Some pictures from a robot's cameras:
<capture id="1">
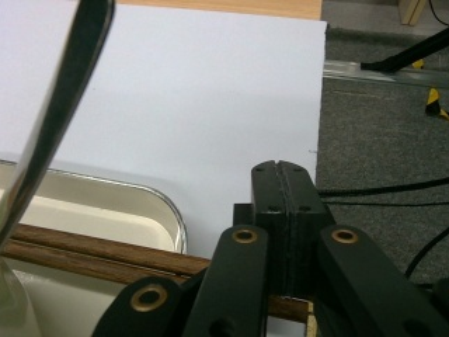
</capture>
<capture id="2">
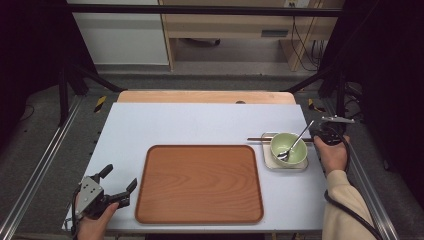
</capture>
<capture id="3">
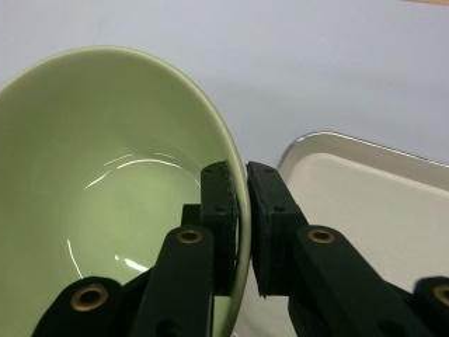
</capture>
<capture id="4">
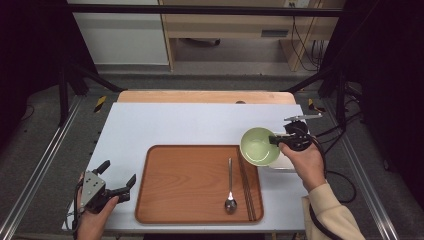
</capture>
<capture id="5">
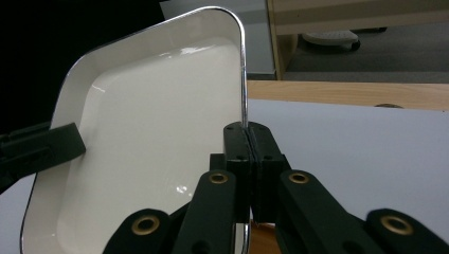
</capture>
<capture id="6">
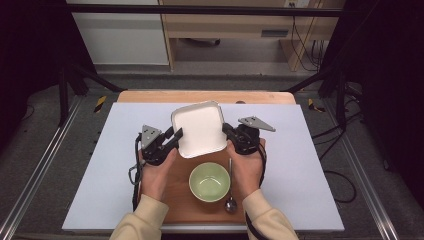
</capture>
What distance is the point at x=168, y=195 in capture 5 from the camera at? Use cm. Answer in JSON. {"value_cm": 13.8}
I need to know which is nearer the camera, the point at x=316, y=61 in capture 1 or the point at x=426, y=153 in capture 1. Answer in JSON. {"value": "point at x=316, y=61 in capture 1"}
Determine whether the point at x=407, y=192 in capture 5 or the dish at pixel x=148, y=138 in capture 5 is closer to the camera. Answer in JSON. {"value": "dish at pixel x=148, y=138 in capture 5"}
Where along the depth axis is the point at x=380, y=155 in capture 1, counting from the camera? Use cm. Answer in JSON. {"value_cm": 86.1}
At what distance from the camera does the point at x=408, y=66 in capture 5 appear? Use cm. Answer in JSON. {"value_cm": 133.7}
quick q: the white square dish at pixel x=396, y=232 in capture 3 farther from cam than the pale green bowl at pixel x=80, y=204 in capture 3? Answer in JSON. {"value": true}
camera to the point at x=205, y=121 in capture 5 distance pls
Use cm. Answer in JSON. {"value_cm": 14.7}
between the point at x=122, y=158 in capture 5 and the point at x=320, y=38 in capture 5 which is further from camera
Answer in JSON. {"value": "point at x=320, y=38 in capture 5"}
